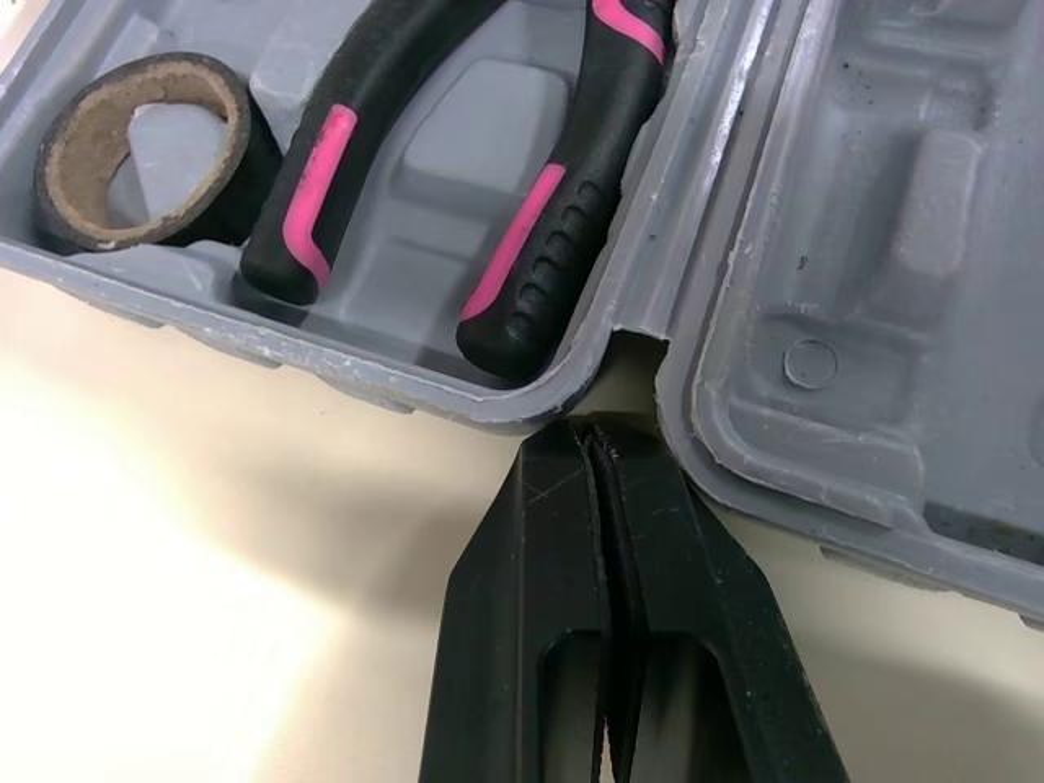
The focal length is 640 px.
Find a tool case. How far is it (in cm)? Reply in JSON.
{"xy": [824, 245], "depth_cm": 9.5}
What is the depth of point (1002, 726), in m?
0.08
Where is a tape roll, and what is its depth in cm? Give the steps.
Position in the image: (85, 147)
Endpoints: (38, 156), (276, 145)
Size in the image = sqrt((276 - 38)^2 + (156 - 145)^2) = 238 px
Physical size ≈ 4.3 cm
Depth = focal length * physical size / size in the image = 640 * 4.3 / 238 = 11.6 cm
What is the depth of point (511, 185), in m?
0.10
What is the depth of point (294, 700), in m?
0.10
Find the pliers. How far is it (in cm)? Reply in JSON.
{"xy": [519, 309], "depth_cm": 8.7}
